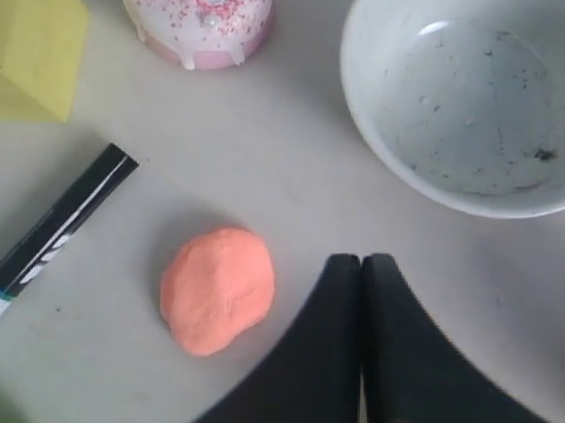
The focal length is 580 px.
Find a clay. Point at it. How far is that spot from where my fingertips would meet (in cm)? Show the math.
Where the fingertips would meet: at (363, 298), depth ≈ 12.0 cm
Clay: at (218, 282), depth ≈ 24.2 cm
Ahead = object depth - fingertip depth = 24.2 - 12.0 = 12.2 cm
Right of the fingertips ≈ -5.9 cm
Down from the fingertips ≈ 2.8 cm
Straight-line distance = √(ahead² + right² + down²) = √(12.2² + (-5.9)² + 2.8²) = 13.8 cm
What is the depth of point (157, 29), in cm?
26.0
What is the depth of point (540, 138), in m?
0.278
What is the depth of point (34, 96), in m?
0.247
